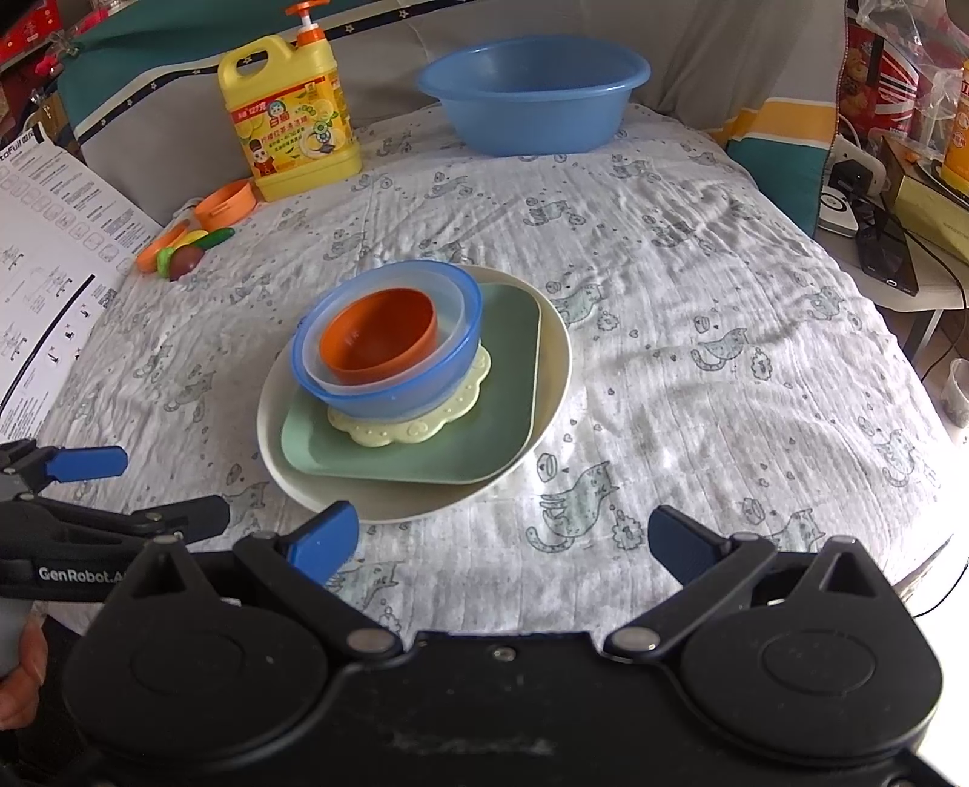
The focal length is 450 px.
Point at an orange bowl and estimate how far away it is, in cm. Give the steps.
Position in the image: (378, 341)
Edges: (320, 359), (435, 314)
Size in pixels = sqrt((435 - 320)**2 + (359 - 314)**2) = 123 px
True size ~ 6.6 cm
Distance from the camera = focal length * true size / size in pixels = 450 * 6.6 / 123 = 24.1 cm
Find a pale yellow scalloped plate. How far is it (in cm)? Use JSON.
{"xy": [388, 431], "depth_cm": 22.7}
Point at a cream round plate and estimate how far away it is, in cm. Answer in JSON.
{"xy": [393, 508], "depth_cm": 20.0}
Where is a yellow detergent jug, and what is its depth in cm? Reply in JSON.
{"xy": [291, 128], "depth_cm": 43.3}
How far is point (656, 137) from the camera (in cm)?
45.9
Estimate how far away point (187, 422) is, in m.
0.277
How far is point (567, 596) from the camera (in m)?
0.172
